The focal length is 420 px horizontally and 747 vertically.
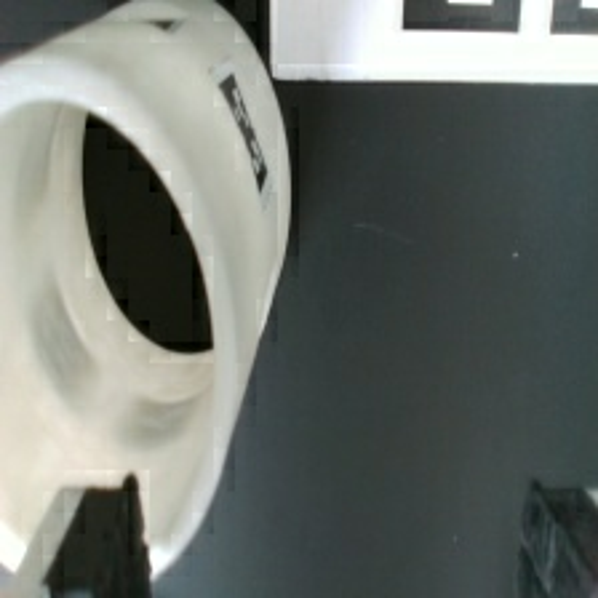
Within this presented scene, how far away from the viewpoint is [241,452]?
0.196 m

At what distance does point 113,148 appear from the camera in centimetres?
16.9

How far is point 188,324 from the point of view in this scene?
0.183m

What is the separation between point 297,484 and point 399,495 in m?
0.049

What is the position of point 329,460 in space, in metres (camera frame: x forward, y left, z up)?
(0.199, -0.012, -0.044)

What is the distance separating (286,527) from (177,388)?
3.02 inches

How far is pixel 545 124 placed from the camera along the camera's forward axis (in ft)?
0.584

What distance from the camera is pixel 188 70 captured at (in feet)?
0.330

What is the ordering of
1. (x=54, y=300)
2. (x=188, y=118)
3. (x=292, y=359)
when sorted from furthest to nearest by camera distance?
(x=292, y=359), (x=54, y=300), (x=188, y=118)

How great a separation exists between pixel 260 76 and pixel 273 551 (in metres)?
0.126

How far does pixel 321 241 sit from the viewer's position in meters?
0.181

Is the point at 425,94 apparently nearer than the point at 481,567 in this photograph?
Yes

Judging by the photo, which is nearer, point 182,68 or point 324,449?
point 182,68

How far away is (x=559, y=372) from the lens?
19.8 centimetres

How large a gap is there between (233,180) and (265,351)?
9.1 centimetres

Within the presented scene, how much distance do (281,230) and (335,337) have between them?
0.044m

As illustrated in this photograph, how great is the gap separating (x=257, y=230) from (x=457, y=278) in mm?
110

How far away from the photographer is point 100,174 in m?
0.171

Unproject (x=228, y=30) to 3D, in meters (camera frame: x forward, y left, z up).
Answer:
(0.146, 0.026, 0.051)

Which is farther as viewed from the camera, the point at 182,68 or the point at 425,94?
the point at 425,94

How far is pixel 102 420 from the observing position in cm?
12.9

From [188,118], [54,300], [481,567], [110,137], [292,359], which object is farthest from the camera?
[481,567]

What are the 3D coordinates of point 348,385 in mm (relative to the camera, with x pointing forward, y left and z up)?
(193, -21, -24)
